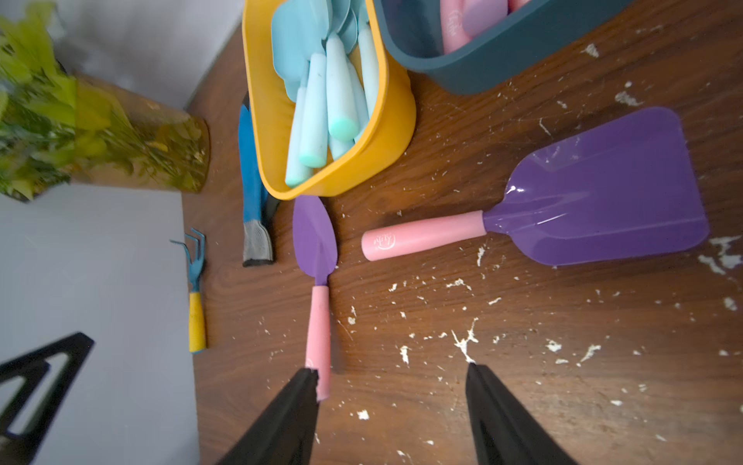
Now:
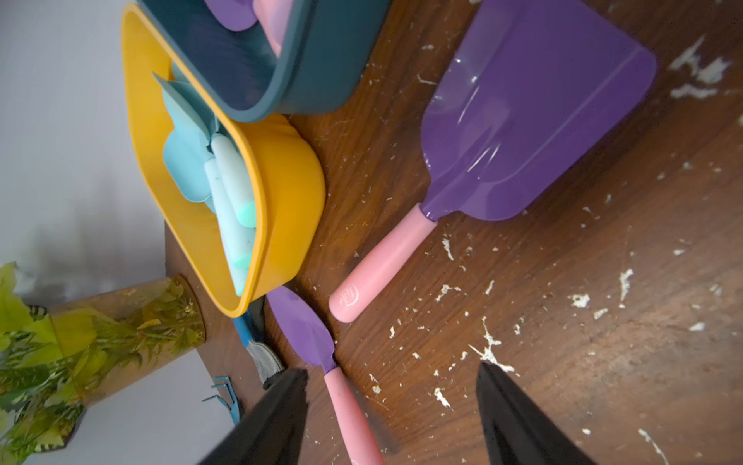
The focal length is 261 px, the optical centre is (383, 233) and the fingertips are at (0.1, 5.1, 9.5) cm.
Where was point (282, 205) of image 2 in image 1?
[375, 141]
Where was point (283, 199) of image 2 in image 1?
[379, 137]
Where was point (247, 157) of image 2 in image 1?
[381, 88]
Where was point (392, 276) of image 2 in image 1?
[425, 248]
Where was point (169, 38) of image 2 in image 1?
out of view
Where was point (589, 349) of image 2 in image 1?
[539, 379]
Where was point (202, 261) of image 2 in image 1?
[263, 133]
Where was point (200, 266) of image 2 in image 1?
[260, 136]
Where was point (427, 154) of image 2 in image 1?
[511, 182]
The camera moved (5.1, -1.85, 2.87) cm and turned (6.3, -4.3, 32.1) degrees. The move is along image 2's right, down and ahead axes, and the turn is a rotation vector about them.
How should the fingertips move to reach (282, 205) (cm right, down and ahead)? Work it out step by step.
Same point in image 1: (375, 141)
Lens distortion: small
Without the rotation = (375, 141) rotated by (-6.3, 4.3, -32.1) degrees = (355, 183)
Parallax in x = 355 - 282 = 73 px
Pixels from centre = 355 - 383 = -28 px
Depth = (focal length × move right - pixels from centre × move ahead) / parallax = (261 × 5.1 - (-28) × 2.87) / 73 = (1331.1 - (-80.36)) / 73 = 1411.46 / 73 = 19.3 cm
Right of the camera = (x - centre x) × depth / focal length = (282 - 383) × 19.3 / 261 = -7.5 cm
Down from the camera = (y - centre y) × depth / focal length = (205 - 233) × 19.3 / 261 = -2.1 cm
From the fingertips = (right, down, depth) - fingertips = (-7.5, -2.1, 19.3) - (0.1, 5.1, 9.5) = (-7.6, -7.2, 9.8) cm
Would closing now pinch that exact spot? no
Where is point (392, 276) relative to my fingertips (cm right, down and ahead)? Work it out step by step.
Same point in image 1: (425, 248)
Lens distortion: small
Without the rotation = (425, 248) rotated by (-6.3, 4.3, -32.1) degrees = (454, 245)
Parallax in x = 454 - 392 = 62 px
Pixels from centre = 454 - 383 = 71 px
Depth = (focal length × move right - pixels from centre × move ahead) / parallax = (261 × 5.1 - 71 × 2.87) / 62 = (1331.1 - 203.77) / 62 = 1127.33 / 62 = 18.2 cm
Right of the camera ≈ 0.7 cm
Down from the camera ≈ 2.8 cm
From the fingertips = (right, down, depth) - fingertips = (0.7, 2.8, 18.2) - (0.1, 5.1, 9.5) = (0.6, -2.3, 8.7) cm
Would closing now pinch that exact spot? no
